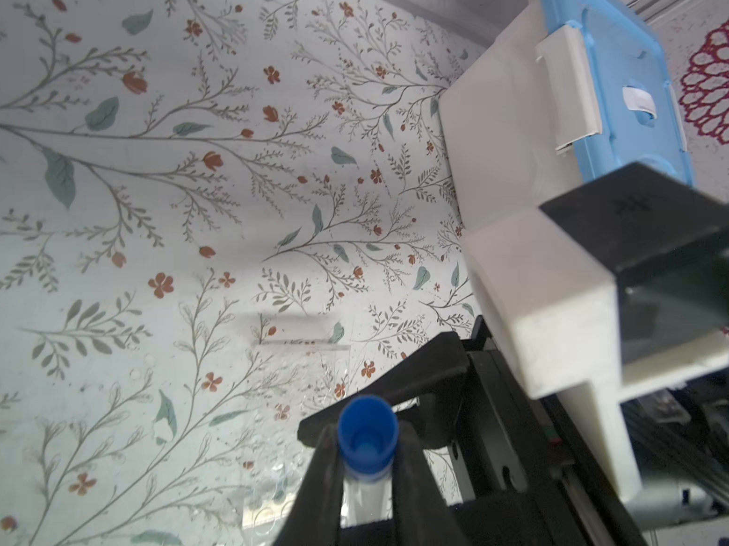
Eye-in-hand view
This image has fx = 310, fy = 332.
**Question:** If you convert top-origin pixel y to y-up coordinates using y' = height - y, which has the larger y', the blue cap at <367, 420> or the blue lid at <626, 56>?
**Answer:** The blue lid.

**Question:** If the blue cap at <367, 420> and the blue lid swapped places, which one would move rightward in the picture, the blue cap at <367, 420> or the blue lid?
**Answer:** The blue cap.

**Question:** To shift a digital zoom from framing the blue cap at <367, 420> to framing the blue lid, which horizontal direction must the view pan in the image, left or right?
**Answer:** Right.

